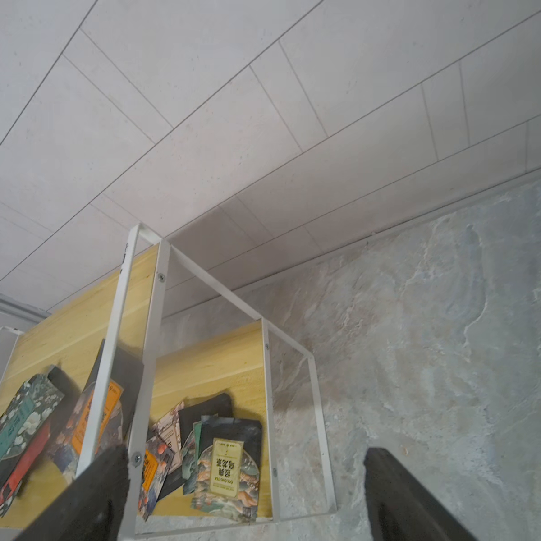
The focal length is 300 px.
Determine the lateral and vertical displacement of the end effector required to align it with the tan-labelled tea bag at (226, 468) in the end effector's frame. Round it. The in-plane displacement from the gripper axis to the tan-labelled tea bag at (226, 468) amounts to 1 in left and 9 in down.
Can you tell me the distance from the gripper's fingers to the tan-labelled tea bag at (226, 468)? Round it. Distance from the claw tips to the tan-labelled tea bag at (226, 468) is estimated at 11 in.
